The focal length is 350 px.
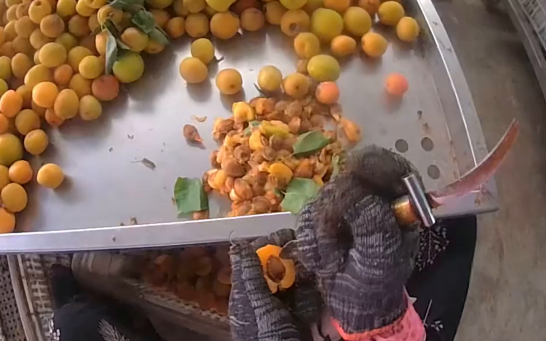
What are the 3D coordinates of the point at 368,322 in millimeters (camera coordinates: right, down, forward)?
(73, 109, 234)

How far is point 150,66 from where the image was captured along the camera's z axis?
1.675ft

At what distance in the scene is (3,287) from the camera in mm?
735

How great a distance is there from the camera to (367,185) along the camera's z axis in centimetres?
21.0

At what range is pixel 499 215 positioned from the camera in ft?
2.637

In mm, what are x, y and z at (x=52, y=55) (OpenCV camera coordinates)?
(-316, -178, 425)

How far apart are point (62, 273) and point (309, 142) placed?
1.507 ft

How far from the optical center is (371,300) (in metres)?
0.223

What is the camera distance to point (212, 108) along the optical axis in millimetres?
502

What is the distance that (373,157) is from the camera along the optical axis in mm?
205

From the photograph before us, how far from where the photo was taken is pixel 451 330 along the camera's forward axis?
1.351 feet

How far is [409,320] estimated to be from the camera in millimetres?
242

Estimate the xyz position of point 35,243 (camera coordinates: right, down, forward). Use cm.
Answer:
(-29.6, 9.0, 36.4)
